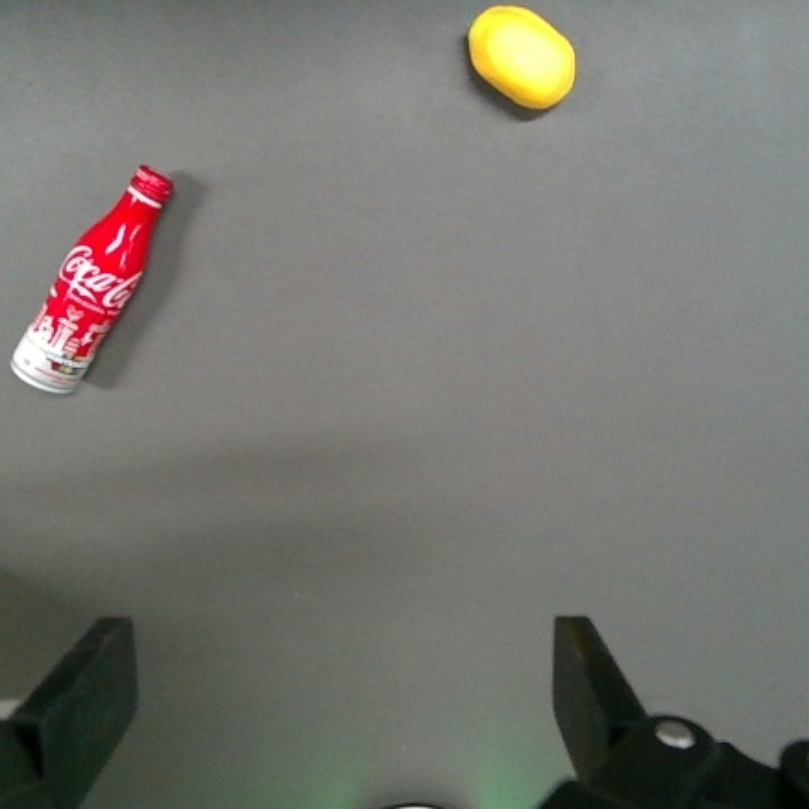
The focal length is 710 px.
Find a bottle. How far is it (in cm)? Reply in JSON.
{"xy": [93, 285], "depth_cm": 52.4}
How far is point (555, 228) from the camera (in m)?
0.555
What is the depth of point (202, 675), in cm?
65.9
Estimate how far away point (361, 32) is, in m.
0.525
